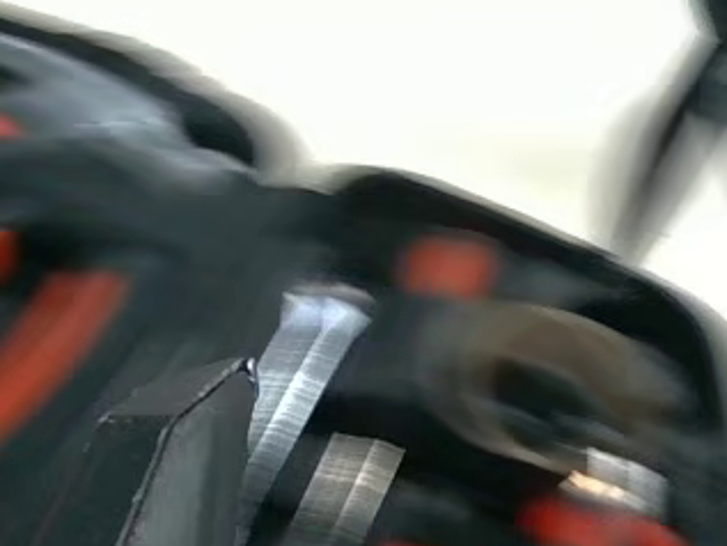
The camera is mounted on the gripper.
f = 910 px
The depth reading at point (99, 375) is 19.1 cm.
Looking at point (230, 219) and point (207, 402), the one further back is point (230, 219).
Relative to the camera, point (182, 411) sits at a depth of 8.1 cm.
